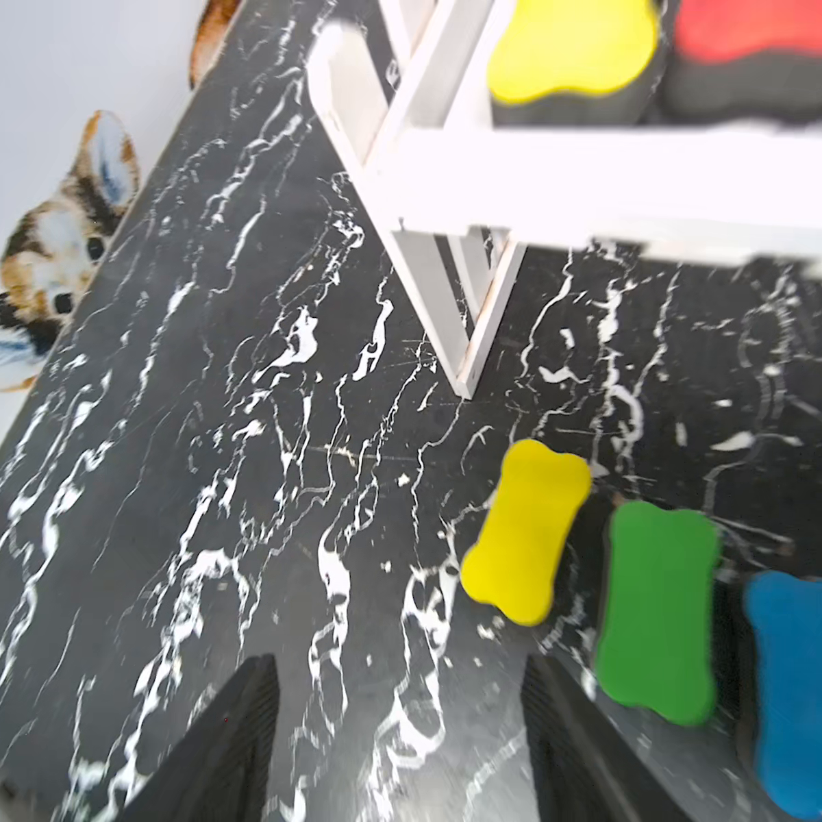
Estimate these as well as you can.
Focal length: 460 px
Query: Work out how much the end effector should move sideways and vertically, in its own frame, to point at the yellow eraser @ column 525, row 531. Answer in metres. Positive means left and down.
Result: -0.049, 0.046
